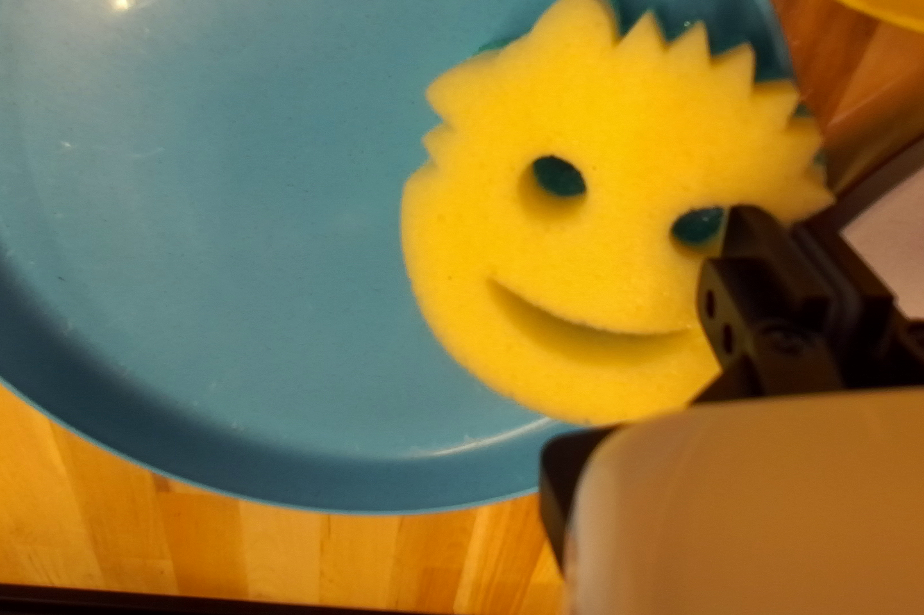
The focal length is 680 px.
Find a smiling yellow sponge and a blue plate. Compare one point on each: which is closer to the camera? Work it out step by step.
Smiling yellow sponge: at (579, 269), depth ≈ 16.3 cm
Blue plate: at (208, 245), depth ≈ 21.5 cm
Compare the depths: 16.3 < 21.5
Answer: smiling yellow sponge
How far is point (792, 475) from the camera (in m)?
0.070
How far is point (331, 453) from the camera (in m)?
0.270
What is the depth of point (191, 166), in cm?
19.7
